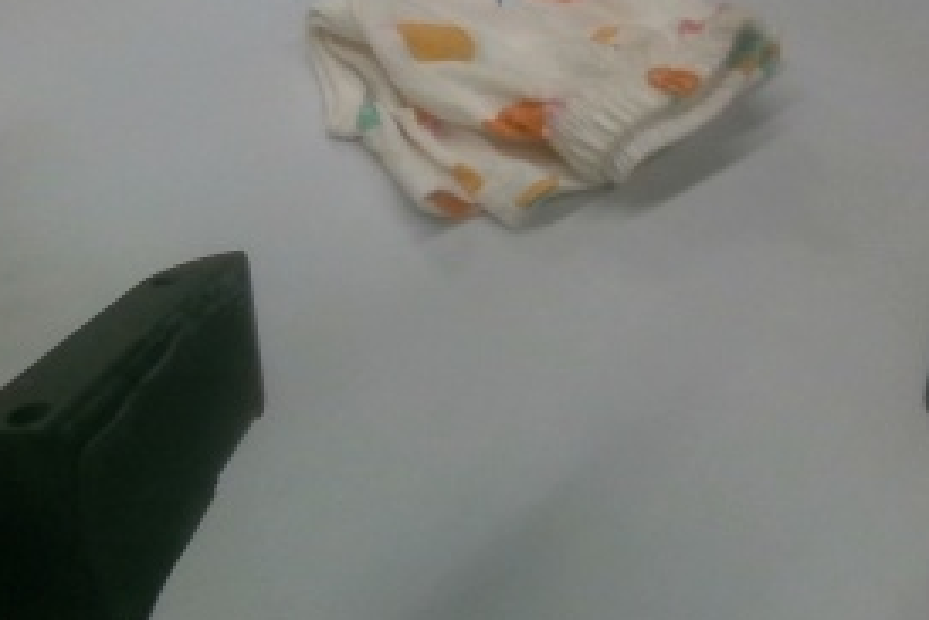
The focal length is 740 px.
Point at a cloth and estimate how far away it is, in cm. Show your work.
Location: (517, 76)
Opposite edges: (329, 130), (775, 43)
Apparent size = √((775 - 329)² + (130 - 43)²) = 454 px
True size ≈ 15.5 cm
Depth = focal length × true size / apparent size = 740 × 15.5 / 454 = 25.3 cm
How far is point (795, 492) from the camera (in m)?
0.164
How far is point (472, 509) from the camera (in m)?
0.157
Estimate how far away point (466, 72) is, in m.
0.247
